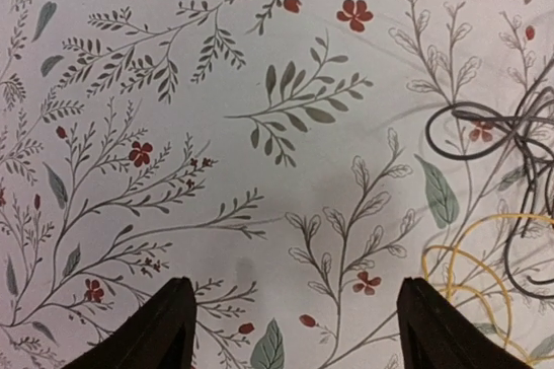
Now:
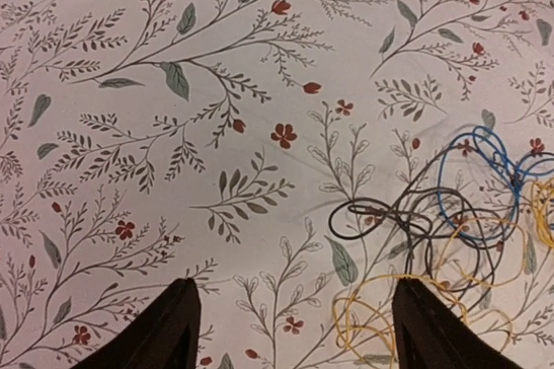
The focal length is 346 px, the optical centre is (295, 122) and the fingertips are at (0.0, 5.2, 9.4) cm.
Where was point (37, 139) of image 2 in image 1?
[41, 54]
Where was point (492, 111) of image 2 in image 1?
out of view
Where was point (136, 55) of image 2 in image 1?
out of view
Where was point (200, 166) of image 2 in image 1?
[238, 60]
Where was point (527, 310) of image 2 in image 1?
out of view
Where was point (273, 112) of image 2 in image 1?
out of view
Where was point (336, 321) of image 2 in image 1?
[426, 278]
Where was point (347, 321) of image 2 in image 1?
[440, 278]
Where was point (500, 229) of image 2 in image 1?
out of view
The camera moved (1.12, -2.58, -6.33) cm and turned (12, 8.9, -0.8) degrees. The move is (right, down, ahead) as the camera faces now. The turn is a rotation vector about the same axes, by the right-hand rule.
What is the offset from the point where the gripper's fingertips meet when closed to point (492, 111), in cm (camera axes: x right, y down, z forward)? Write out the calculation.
Same point in image 1: out of view, so can't triangulate
Depth by eye ≈ 23.6 cm
Right of the camera ≈ 15.1 cm
Down from the camera ≈ -0.9 cm
From the fingertips = (right, down, depth) − fingertips = (15.1, -0.9, 23.6) − (0.0, 5.2, 9.4) = (15.1, -6.1, 14.2) cm
Between the fingers? no
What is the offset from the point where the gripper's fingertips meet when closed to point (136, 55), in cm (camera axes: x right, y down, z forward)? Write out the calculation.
Same point in image 1: out of view, so can't triangulate
Depth by eye ≈ 25.1 cm
Right of the camera ≈ -12.6 cm
Down from the camera ≈ -5.3 cm
From the fingertips = (right, down, depth) − fingertips = (-12.6, -5.3, 25.1) − (0.0, 5.2, 9.4) = (-12.6, -10.5, 15.7) cm
Between the fingers? no
